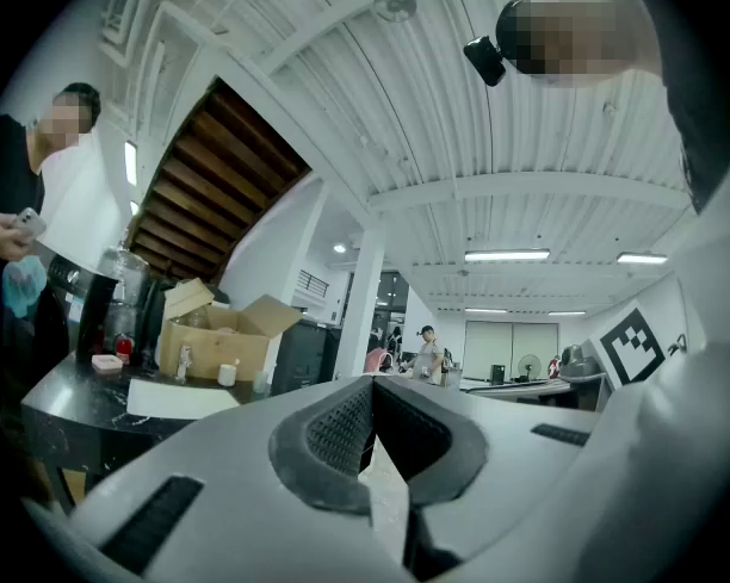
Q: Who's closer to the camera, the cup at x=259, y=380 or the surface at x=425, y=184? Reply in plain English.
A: In the depth comparison of the cup at x=259, y=380 and the surface at x=425, y=184, the closer one is the cup at x=259, y=380.
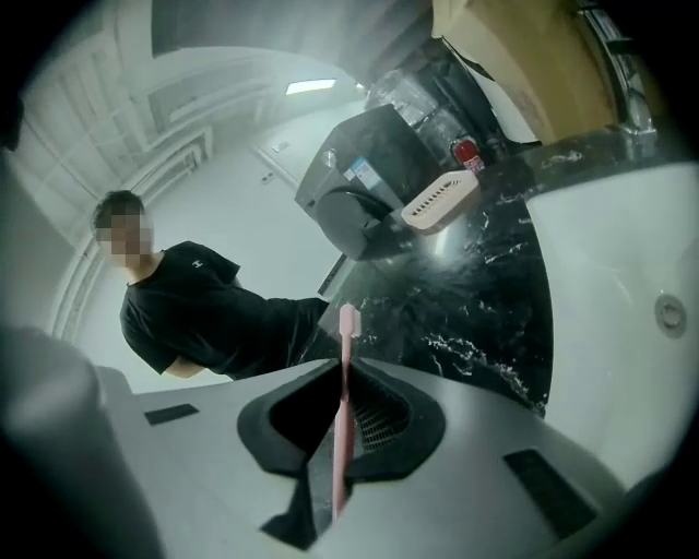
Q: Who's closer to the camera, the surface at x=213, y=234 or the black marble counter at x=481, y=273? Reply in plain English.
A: In the depth comparison of the surface at x=213, y=234 and the black marble counter at x=481, y=273, the closer one is the black marble counter at x=481, y=273.
